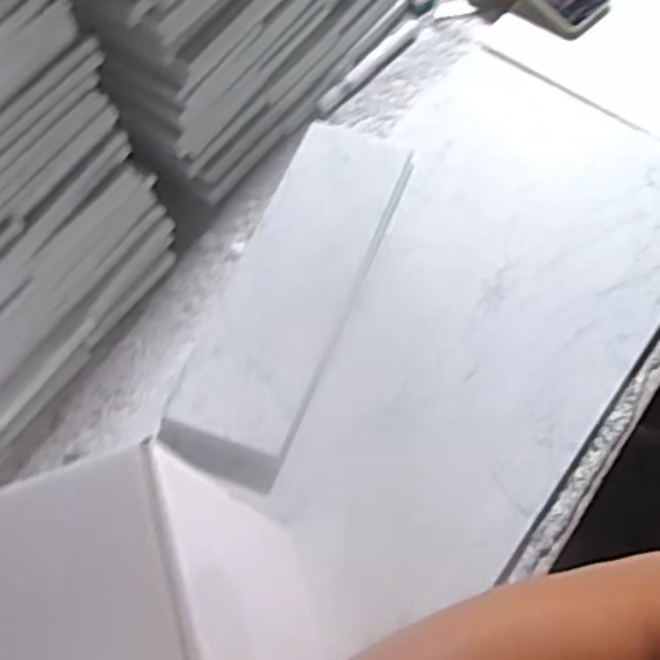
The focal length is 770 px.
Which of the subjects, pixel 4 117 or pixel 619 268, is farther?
pixel 619 268

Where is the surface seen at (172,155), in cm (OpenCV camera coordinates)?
(-13.1, -15.2, 67.5)

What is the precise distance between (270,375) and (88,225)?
0.589 feet

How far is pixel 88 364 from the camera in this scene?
0.696m

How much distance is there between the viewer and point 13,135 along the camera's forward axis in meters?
0.519

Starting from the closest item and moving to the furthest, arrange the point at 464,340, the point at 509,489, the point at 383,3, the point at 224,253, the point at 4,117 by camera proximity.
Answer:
the point at 4,117
the point at 509,489
the point at 464,340
the point at 224,253
the point at 383,3

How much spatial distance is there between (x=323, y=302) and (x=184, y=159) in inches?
6.97

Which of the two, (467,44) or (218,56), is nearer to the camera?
(218,56)

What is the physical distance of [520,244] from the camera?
26.75 inches

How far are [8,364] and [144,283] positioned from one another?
13.1cm

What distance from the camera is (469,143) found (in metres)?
0.732

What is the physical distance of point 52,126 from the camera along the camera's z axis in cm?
53.9

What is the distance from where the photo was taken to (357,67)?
31.07 inches

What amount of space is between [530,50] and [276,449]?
48.6cm

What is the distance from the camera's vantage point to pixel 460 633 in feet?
0.878

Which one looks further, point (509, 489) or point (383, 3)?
point (383, 3)

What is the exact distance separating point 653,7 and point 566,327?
1.283 feet

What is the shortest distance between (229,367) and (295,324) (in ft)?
0.205

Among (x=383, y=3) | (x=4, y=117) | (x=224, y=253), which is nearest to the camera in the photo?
(x=4, y=117)

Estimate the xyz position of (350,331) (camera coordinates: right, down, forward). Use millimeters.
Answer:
(21, -1, 648)

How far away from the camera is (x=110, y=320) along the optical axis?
0.699 meters

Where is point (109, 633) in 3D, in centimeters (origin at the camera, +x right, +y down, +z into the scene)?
(-9.7, 13.5, 38.1)

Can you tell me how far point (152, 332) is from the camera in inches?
27.65
